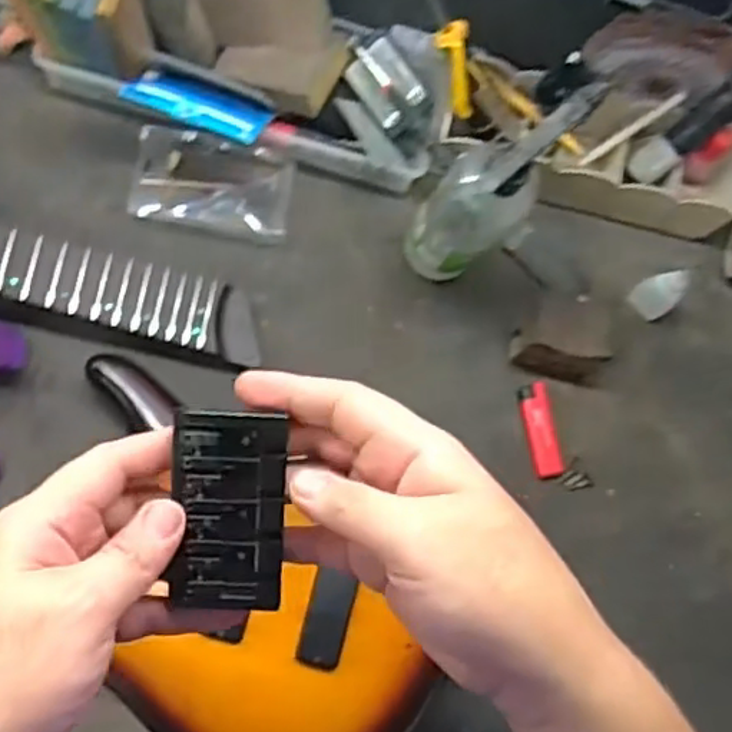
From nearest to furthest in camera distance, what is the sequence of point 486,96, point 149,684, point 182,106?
point 149,684 < point 182,106 < point 486,96

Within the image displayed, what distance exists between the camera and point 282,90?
745mm

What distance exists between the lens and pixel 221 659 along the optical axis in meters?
0.602

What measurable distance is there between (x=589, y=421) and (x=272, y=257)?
0.318 m

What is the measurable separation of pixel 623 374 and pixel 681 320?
3.28 inches

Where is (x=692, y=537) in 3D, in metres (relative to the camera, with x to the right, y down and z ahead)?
(0.281, 0.151, 0.739)

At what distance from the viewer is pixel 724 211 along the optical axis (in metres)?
0.810

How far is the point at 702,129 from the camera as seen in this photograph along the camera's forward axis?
775mm

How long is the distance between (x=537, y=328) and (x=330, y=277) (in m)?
0.184

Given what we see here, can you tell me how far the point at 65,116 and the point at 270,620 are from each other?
481mm

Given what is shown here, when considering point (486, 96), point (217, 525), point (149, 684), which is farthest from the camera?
point (486, 96)

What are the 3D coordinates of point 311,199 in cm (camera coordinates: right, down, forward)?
(-5.1, -14.6, 75.9)

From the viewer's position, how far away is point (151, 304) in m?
0.683

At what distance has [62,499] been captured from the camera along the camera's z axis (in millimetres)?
328

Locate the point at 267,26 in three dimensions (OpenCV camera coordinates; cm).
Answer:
(-8.7, -28.5, 73.3)

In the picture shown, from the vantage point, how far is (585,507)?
2.460ft

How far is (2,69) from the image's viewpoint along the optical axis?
73.5 cm

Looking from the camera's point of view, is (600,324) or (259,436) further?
(600,324)

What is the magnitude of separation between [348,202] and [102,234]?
0.739 feet

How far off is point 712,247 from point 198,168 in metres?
0.487

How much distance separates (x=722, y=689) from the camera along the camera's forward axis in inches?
28.65

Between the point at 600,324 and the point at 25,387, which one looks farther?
the point at 600,324

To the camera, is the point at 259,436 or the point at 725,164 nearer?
the point at 259,436
